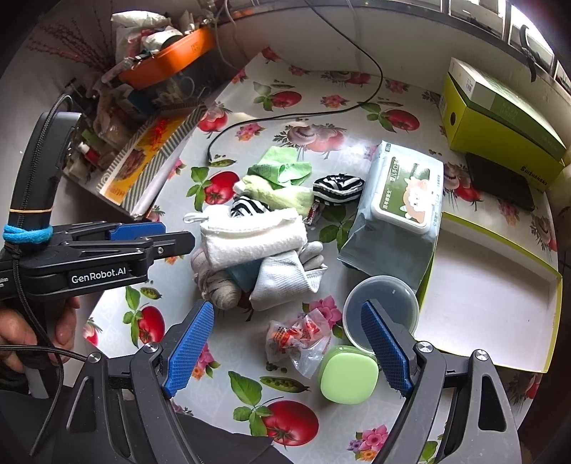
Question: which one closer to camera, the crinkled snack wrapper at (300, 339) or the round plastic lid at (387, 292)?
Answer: round plastic lid

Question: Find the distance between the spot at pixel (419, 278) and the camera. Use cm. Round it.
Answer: 19

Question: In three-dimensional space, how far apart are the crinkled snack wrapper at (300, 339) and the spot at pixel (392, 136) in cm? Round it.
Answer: 34

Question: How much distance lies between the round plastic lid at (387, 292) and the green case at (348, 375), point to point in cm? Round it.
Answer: 8

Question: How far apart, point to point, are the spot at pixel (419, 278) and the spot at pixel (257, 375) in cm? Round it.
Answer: 21

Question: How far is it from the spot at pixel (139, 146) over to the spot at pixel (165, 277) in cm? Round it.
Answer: 45

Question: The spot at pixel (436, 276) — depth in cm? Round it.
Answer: 22

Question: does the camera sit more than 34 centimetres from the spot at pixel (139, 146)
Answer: yep

